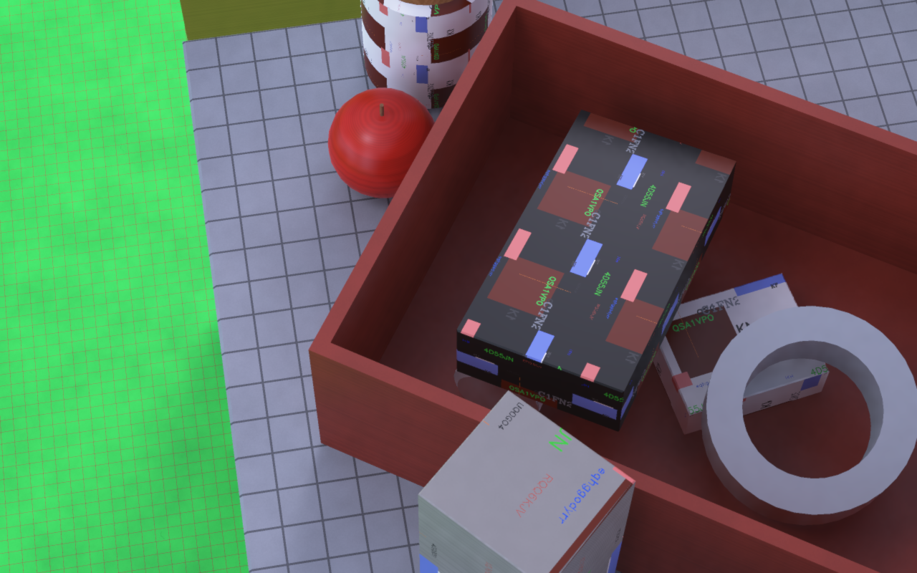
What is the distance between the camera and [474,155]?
1.165 metres

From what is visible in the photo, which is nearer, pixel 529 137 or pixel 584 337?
pixel 584 337

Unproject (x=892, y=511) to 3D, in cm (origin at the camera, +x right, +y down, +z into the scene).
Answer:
(24.7, 12.8, 109.3)

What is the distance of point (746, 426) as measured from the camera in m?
1.118

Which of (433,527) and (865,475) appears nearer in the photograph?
(433,527)

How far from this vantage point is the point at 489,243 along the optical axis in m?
1.176

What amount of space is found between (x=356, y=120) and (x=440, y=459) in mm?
223

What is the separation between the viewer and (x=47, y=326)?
6.821 ft

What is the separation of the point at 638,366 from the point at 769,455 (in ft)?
0.449

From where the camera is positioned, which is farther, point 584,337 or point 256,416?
point 256,416

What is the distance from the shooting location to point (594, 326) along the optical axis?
40.36 inches

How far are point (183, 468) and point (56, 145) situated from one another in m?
0.436

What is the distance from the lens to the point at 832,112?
42.66 inches

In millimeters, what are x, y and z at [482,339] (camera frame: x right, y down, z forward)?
(13, 28, 1020)

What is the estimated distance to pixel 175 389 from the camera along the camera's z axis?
204.5 cm

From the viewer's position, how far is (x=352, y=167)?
1.153 meters

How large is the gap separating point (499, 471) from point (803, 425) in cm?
28.6
